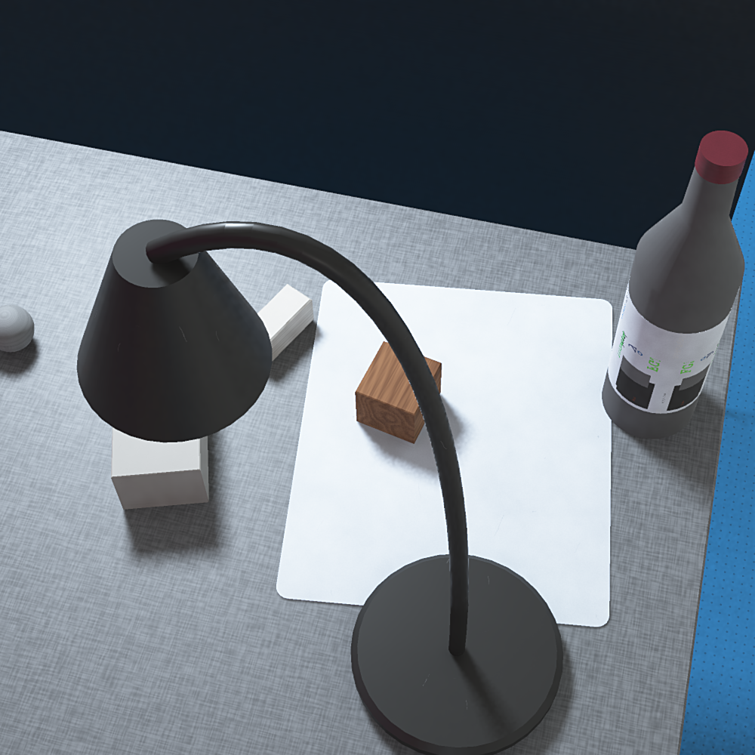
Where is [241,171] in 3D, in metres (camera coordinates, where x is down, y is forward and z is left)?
(-0.253, 1.624, 0.167)

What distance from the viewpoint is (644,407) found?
102.7 centimetres

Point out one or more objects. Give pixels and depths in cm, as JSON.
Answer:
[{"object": "block", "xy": [286, 317], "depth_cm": 109.8}, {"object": "bottle", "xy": [678, 300], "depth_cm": 90.8}]

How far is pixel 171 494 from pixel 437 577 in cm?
21.7

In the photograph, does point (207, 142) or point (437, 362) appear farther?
point (207, 142)

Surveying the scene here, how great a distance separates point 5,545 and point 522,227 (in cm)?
78.6

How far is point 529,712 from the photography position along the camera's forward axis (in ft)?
3.039

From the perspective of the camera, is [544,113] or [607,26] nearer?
[607,26]

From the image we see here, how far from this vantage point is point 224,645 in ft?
3.204

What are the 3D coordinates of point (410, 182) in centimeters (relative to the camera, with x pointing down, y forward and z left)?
(-23.1, 156.2, -3.9)

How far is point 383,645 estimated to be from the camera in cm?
95.4

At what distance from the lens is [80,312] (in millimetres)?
1141

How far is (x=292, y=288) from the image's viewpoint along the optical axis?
1.114m

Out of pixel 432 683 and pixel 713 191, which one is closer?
pixel 713 191

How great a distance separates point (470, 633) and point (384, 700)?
80 mm

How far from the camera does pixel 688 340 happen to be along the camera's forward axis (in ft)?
3.101

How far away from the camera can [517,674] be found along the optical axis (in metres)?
0.941

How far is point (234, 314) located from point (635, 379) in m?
0.447
